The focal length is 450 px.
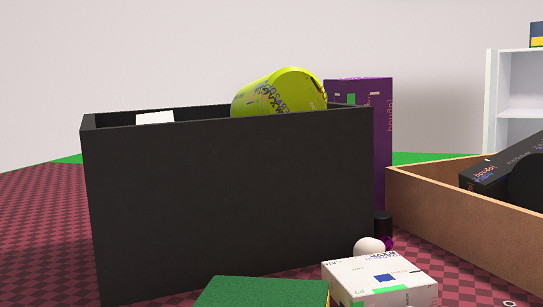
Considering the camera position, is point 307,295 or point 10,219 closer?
point 307,295

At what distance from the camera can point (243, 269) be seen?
1.554 feet

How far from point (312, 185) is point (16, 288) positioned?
33.0cm

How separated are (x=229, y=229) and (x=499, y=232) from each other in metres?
0.268

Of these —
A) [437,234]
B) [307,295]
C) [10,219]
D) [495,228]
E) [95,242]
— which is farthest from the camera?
[10,219]

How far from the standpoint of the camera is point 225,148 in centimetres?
44.6

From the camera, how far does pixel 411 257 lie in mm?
512

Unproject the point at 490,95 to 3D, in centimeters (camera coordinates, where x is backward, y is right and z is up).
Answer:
(-150.7, 72.7, 19.2)

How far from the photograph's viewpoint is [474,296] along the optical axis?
421mm

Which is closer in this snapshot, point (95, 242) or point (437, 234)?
point (95, 242)

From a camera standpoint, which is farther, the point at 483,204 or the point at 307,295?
the point at 483,204

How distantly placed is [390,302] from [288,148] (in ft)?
0.584

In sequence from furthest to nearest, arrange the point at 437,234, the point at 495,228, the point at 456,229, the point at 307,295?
1. the point at 437,234
2. the point at 456,229
3. the point at 495,228
4. the point at 307,295

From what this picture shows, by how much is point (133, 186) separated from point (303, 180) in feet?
0.567

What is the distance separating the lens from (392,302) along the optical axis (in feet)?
1.279

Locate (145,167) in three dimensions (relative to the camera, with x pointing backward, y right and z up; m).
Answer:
(-0.422, -0.117, -0.013)

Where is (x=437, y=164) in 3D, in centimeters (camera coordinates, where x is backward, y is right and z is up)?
(-64.8, 23.7, -1.6)

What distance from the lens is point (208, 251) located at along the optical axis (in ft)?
1.498

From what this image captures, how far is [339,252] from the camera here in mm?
513

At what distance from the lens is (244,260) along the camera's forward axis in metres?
0.472

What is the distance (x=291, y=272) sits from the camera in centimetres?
48.7

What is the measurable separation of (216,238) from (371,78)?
1.034ft

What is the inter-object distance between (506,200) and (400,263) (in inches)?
6.62
